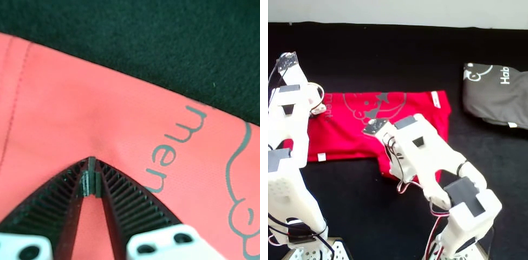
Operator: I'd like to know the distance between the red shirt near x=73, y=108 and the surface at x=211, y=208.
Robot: 0.103 metres
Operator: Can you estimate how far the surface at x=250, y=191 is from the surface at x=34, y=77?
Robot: 0.145 metres
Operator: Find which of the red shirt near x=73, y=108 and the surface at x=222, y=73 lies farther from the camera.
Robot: the surface at x=222, y=73
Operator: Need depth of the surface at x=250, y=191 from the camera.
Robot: 0.161 metres
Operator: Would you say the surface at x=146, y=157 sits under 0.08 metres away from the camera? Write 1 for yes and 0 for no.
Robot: 0
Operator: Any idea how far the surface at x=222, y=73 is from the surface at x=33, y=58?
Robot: 0.113 metres
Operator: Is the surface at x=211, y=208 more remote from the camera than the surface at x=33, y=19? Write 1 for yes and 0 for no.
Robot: 1
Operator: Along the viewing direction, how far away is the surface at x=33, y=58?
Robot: 0.120 metres
